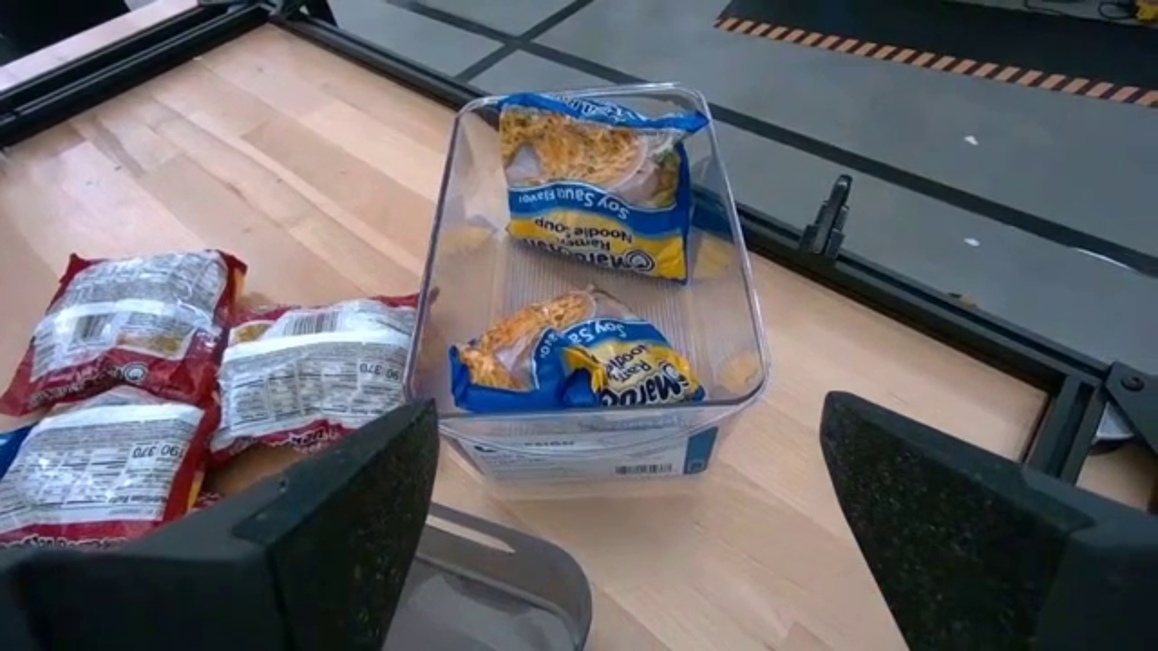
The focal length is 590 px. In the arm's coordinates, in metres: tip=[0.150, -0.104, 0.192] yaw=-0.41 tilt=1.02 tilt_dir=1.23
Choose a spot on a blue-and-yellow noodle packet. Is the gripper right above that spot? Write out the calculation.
Blue-and-yellow noodle packet: at (592, 154)
Going straight down, the gripper lands at: (649, 637)
Gap right in the picture ≈ -0.016 m
Gap up in the picture ≈ 0.248 m
Picture right, in the arm's axes = (cos(yaw), sin(yaw)) = (cos(-0.41), sin(-0.41)) = (0.917, -0.399)
Picture up, in the arm's axes = (-sin(yaw), cos(yaw)) = (0.399, 0.917)
Move = gap right * picture right + gap up * picture up = -0.016 * (0.917, -0.399) + 0.248 * (0.399, 0.917) = (0.084, 0.234) m
Target = tip + move = (0.150, -0.104) + (0.084, 0.234) = (0.234, 0.130) m
Distance to move = sqrt(0.084^2 + 0.234^2) = 0.249 m
Lined up (within 0.02 m)? 0.249 >= 0.02, so no
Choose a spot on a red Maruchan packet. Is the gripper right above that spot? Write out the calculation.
Red Maruchan packet: at (131, 328)
Going straight down, the gripper lands at: (649, 637)
Gap right in the picture ≈ -0.308 m
Gap up in the picture ≈ 0.167 m
Picture right, in the arm's axes = (cos(yaw), sin(yaw)) = (cos(-0.41), sin(-0.41)) = (0.917, -0.399)
Picture up, in the arm's axes = (-sin(yaw), cos(yaw)) = (0.399, 0.917)
Move = gap right * picture right + gap up * picture up = -0.308 * (0.917, -0.399) + 0.167 * (0.399, 0.917) = (-0.216, 0.276) m
Target = tip + move = (0.150, -0.104) + (-0.216, 0.276) = (-0.066, 0.172) m
Distance to move = sqrt((-0.216)^2 + 0.276^2) = 0.350 m
Lined up (within 0.02 m)? 0.350 >= 0.02, so no
